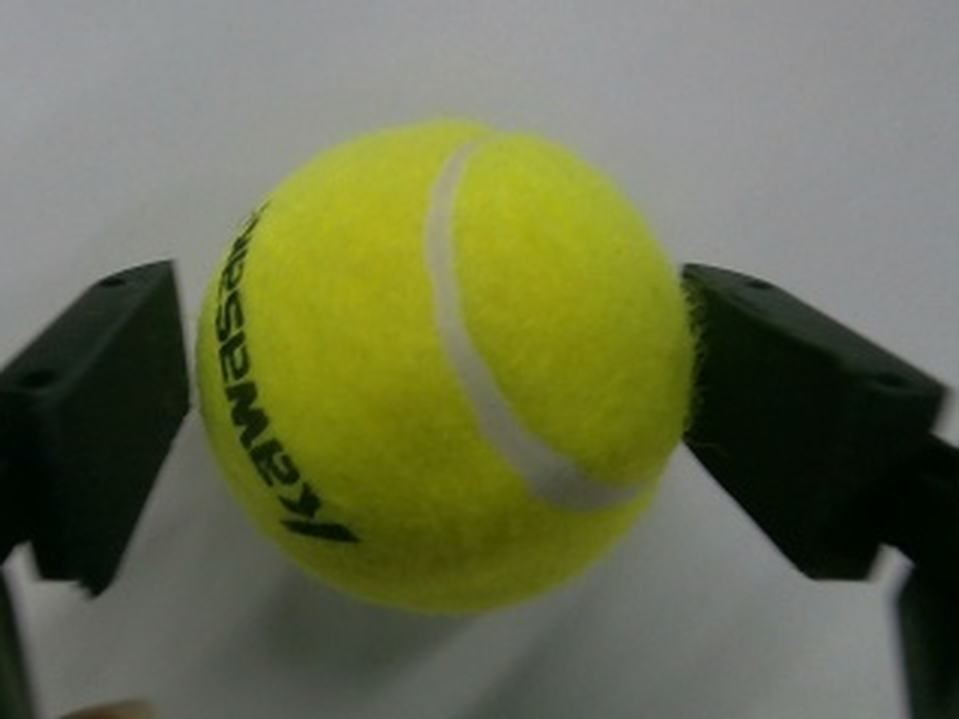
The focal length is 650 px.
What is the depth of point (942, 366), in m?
0.133
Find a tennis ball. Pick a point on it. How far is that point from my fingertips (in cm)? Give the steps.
Where the fingertips would meet: at (412, 331), depth: about 10.8 cm
Tennis ball: at (448, 337), depth: about 5.9 cm
Ahead = object depth - fingertip depth = 5.9 - 10.8 = -4.9 cm
Right of the fingertips: about 0.1 cm
Down from the fingertips: about 0.3 cm
Distance = sqrt(ahead^2 + right^2 + down^2) = sqrt((-4.9)^2 + 0.1^2 + 0.3^2) = 4.9 cm
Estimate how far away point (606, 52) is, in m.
0.137
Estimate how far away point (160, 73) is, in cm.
13.0
